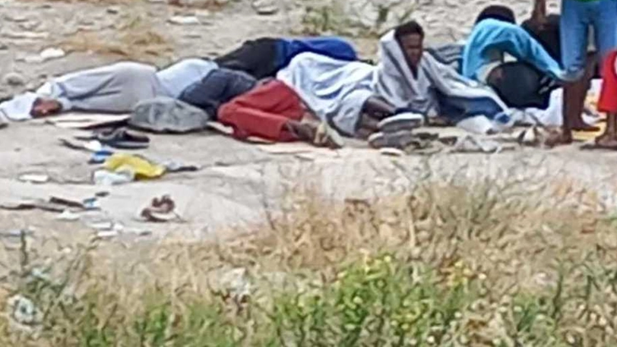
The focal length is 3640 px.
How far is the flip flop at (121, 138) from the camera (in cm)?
1447.9
